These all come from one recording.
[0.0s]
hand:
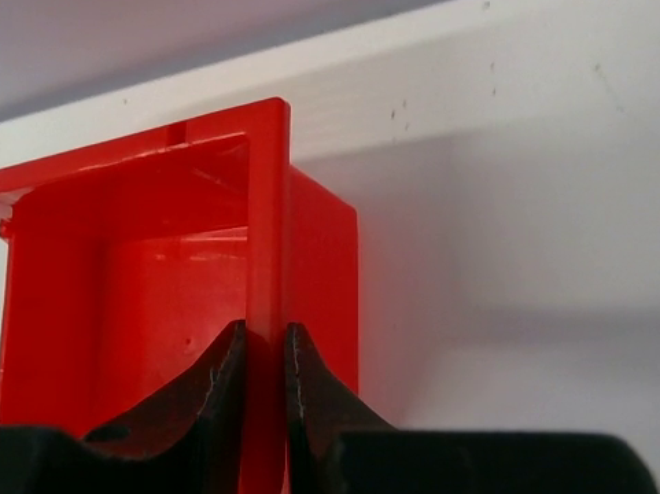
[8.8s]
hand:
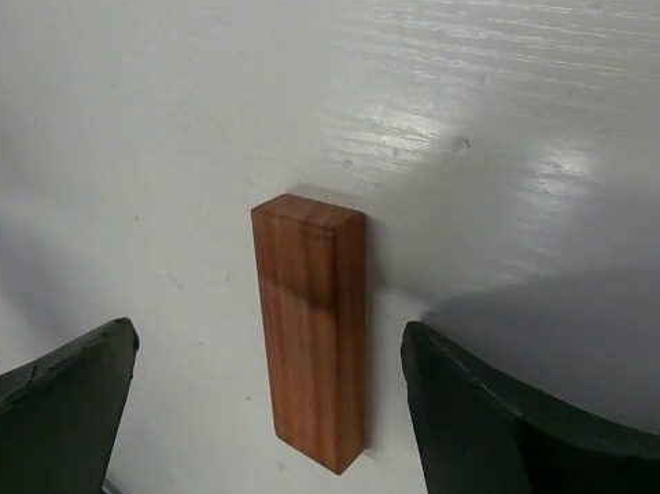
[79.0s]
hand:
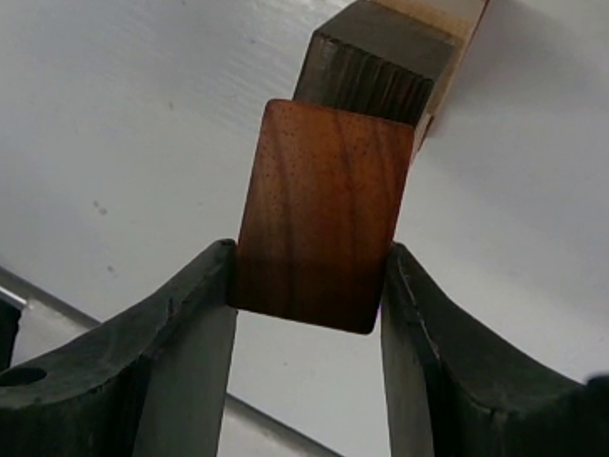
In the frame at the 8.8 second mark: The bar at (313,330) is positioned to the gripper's right.
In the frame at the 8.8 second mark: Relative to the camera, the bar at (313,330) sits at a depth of 15.4cm.
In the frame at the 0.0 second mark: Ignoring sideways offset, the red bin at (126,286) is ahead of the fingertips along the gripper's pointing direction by 7.2cm.
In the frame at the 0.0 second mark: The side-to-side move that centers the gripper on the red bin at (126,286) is 7.0cm to the left.
